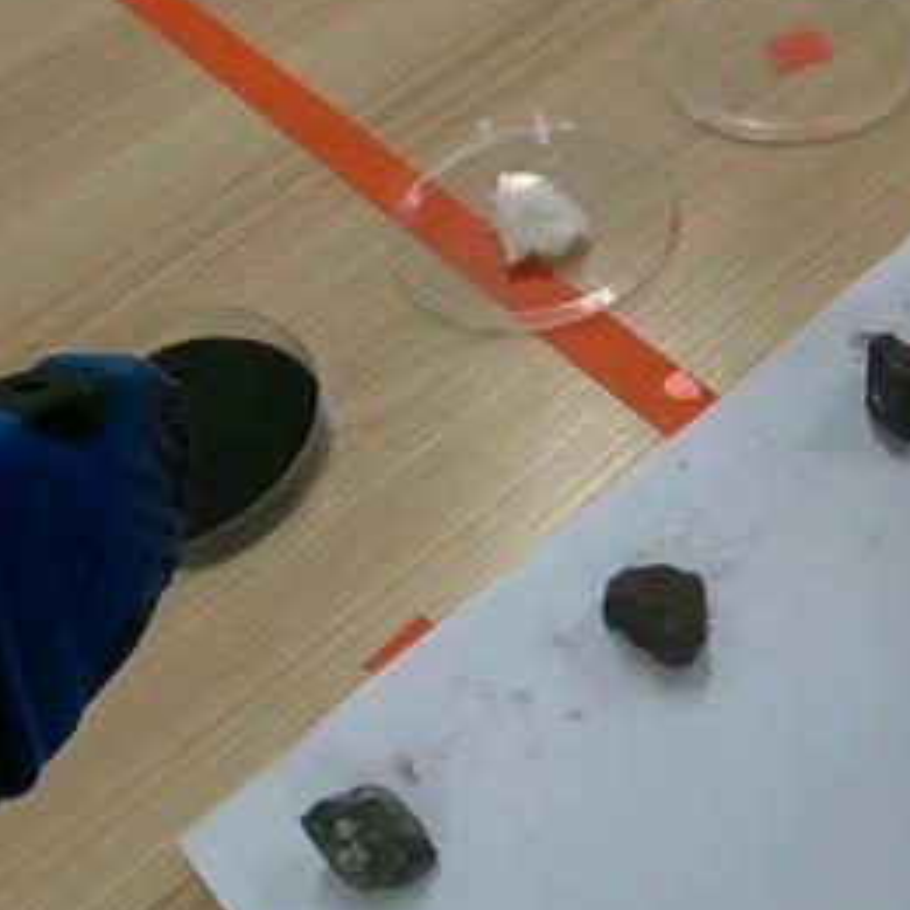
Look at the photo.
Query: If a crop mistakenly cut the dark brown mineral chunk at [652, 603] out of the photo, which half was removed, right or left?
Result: Right.
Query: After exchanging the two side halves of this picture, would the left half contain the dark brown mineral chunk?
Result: Yes.
